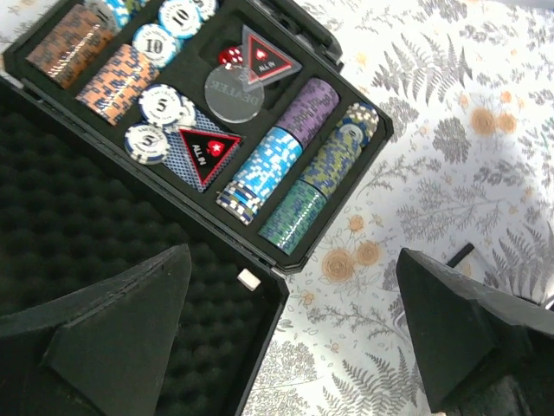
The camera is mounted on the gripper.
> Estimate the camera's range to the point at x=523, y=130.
The point at x=523, y=130 is at a depth of 51.0 cm.
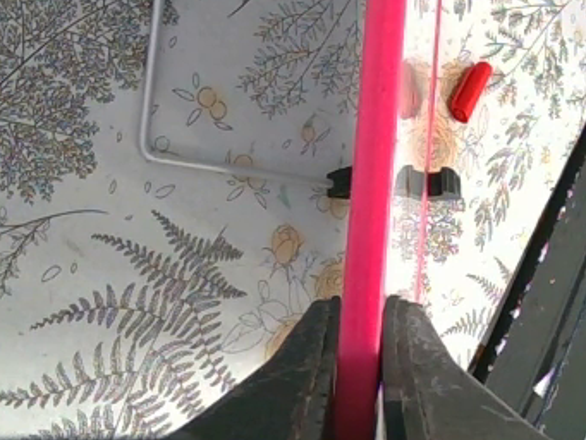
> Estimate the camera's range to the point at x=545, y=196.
The point at x=545, y=196 is at a depth of 49.2 cm.
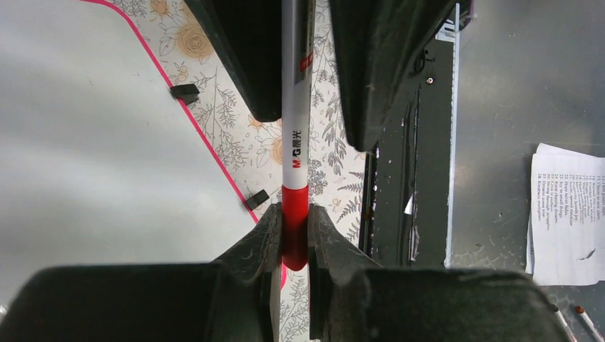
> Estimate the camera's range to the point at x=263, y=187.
The point at x=263, y=187 is at a depth of 38.1 cm.
